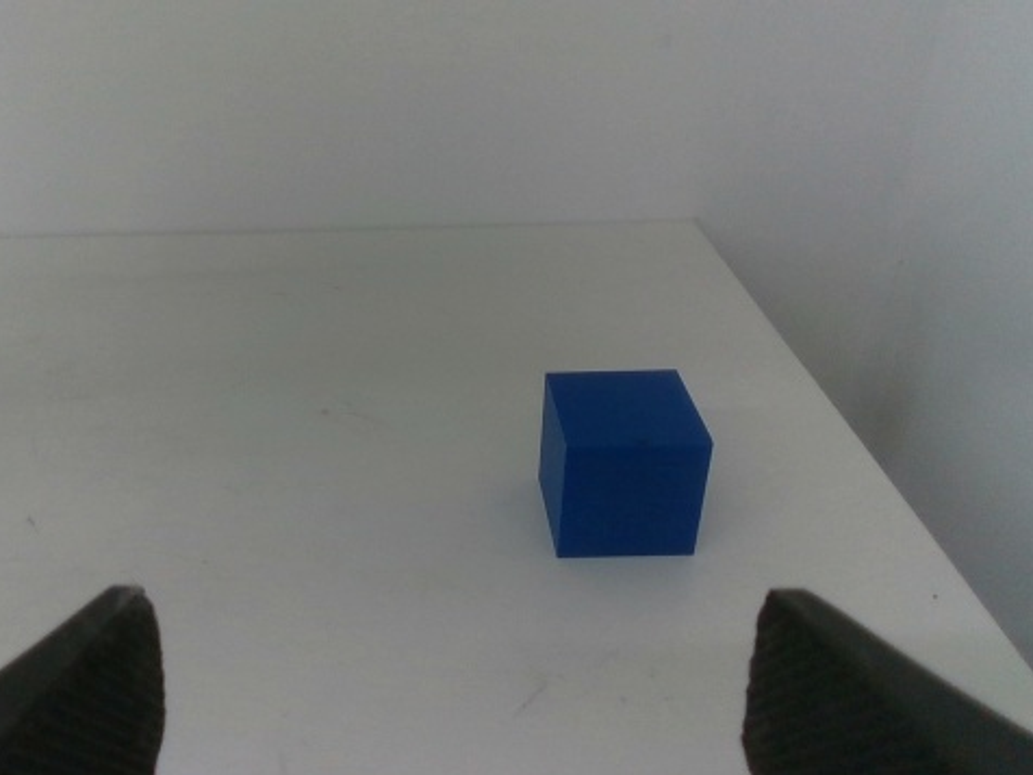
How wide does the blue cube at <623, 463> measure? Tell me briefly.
The blue cube at <623, 463> is roughly 2.5 inches across.
